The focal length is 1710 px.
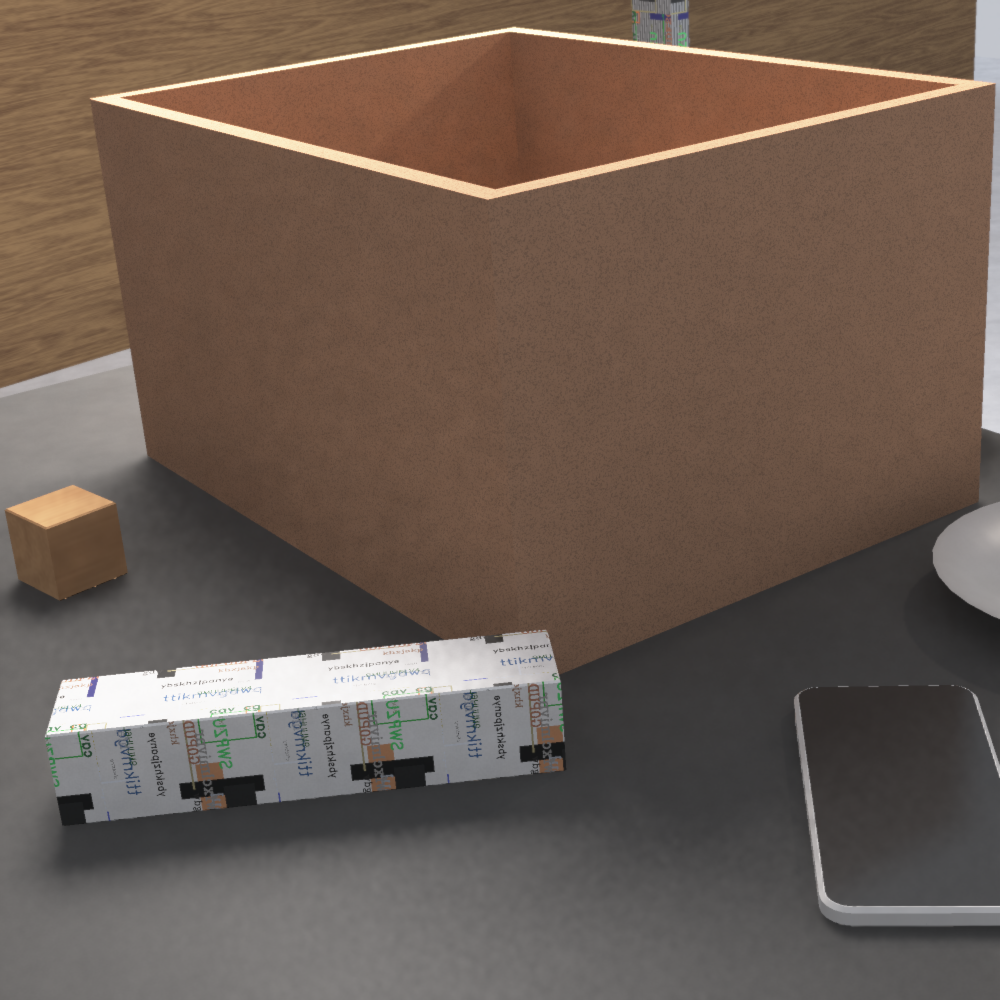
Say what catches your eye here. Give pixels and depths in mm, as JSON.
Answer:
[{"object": "phone", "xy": [901, 805], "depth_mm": 641}, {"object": "box", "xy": [305, 727], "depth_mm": 676}]

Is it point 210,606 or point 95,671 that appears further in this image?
point 210,606

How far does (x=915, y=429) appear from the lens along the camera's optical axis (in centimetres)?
86.6

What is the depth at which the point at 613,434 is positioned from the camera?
0.749 m

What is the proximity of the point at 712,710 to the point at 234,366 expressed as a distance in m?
0.341

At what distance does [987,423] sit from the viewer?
9.467 ft

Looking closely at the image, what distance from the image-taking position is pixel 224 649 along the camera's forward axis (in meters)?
0.816

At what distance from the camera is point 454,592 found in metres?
0.788

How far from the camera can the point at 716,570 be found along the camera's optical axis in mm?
811

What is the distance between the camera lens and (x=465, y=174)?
1.131m

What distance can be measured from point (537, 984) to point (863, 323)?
38.5 centimetres

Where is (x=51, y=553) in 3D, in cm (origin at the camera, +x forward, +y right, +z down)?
(86.8, -22.7, 2.7)

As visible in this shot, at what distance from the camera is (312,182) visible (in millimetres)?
790

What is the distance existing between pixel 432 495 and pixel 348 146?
14.70 inches

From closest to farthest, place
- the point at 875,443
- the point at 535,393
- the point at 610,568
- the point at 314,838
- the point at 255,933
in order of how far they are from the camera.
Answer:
the point at 255,933, the point at 314,838, the point at 535,393, the point at 610,568, the point at 875,443

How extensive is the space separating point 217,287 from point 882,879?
0.487 m

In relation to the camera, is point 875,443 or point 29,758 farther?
point 875,443

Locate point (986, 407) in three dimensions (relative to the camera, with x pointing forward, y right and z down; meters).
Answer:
(2.955, 0.839, -0.159)
